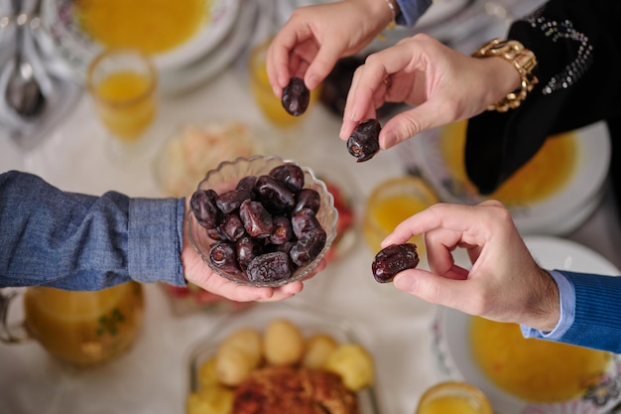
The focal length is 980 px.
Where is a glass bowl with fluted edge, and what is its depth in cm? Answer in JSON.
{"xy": [229, 183], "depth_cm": 93.5}
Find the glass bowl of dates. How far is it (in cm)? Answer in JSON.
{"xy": [262, 221], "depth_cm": 86.0}
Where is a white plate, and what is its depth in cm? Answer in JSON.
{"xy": [542, 209], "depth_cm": 110.7}
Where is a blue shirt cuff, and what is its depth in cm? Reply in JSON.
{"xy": [156, 240], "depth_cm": 89.9}
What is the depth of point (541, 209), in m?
1.11
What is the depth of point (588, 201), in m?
1.11
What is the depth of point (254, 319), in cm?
103.8
